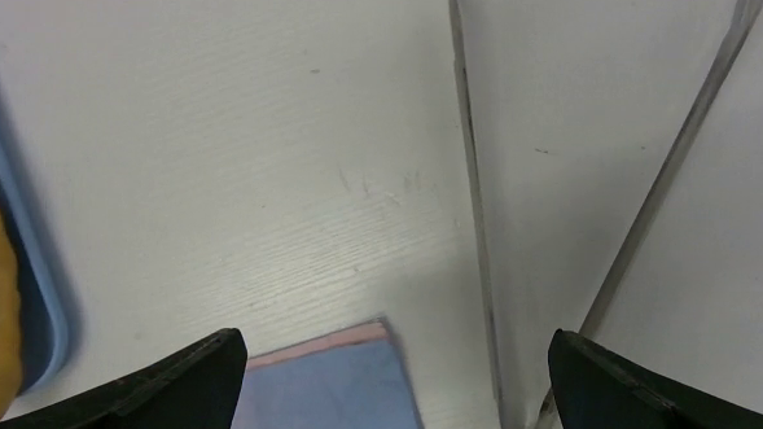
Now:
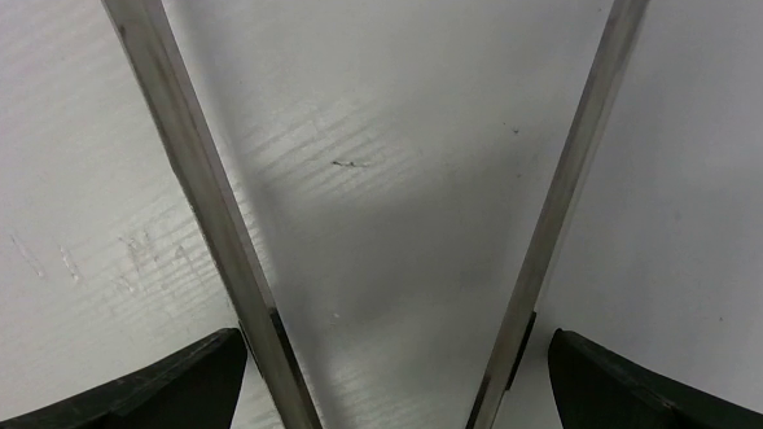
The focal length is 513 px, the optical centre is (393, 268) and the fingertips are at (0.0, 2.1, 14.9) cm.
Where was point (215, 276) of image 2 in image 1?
[451, 206]
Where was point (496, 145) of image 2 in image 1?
[631, 156]
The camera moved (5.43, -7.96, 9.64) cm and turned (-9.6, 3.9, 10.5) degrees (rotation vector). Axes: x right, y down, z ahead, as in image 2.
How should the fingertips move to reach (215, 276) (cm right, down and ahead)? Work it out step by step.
In image 1: (451, 206)
Lens distortion: small
Corrected for the turn = (451, 206) rotated by (9.6, -3.9, -10.5) degrees = (397, 110)
Shift in x = 397 - 215 = 182 px
Pixels from centre = 397 - 393 = 4 px
Depth = (focal length * move right - pixels from centre * move ahead) / shift = (513 * 5.43 - 4 * 9.64) / 182 = (2785.59 - 38.56) / 182 = 2747.03 / 182 = 15.1 cm
Right of the camera = (x - centre x) * depth / focal length = (215 - 393) * 15.1 / 513 = -5.2 cm
Down from the camera = (y - centre y) * depth / focal length = (276 - 268) * 15.1 / 513 = 0.2 cm
Offset = (right, down, depth) - fingertips = (-5.2, 0.2, 15.1) - (0.0, 2.1, 14.9) = (-5.2, -1.9, 0.2) cm
Would the fingertips close on that exact spot? no
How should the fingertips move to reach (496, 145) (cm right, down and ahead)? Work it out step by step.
In image 1: (631, 156)
Lens distortion: small
Corrected for the turn = (631, 156) rotated by (9.6, -3.9, -10.5) degrees = (570, 26)
Shift in y = 26 - 145 = -119 px
Pixels from centre = 26 - 268 = -242 px
Depth = (focal length * move down - pixels from centre * move ahead) / shift = (513 * (-7.96) - (-242) * 9.64) / (-119) = (-4083.48 - (-2332.88)) / (-119) = -1750.6 / (-119) = 14.7 cm
Right of the camera = (x - centre x) * depth / focal length = (496 - 393) * 14.7 / 513 = 3.0 cm
Down from the camera = (y - centre y) * depth / focal length = (145 - 268) * 14.7 / 513 = -3.5 cm
Offset = (right, down, depth) - fingertips = (3.0, -3.5, 14.7) - (0.0, 2.1, 14.9) = (3.0, -5.6, -0.2) cm
Would the fingertips close on that exact spot? no
